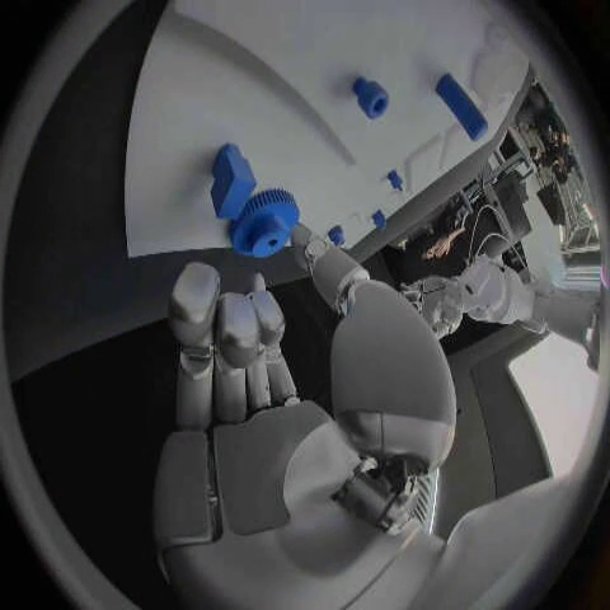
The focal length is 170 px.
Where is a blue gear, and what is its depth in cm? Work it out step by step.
Position in the image: (267, 219)
Endpoints: (242, 254), (289, 193)
Apparent span = sqrt((289 - 242)**2 + (254 - 193)**2) = 77 px
True span ~ 5.6 cm
Distance from the camera = focal length * true span / apparent span = 170 * 5.6 / 77 = 12.4 cm
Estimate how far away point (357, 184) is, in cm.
16.0
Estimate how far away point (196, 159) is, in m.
0.07
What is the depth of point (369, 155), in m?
0.11
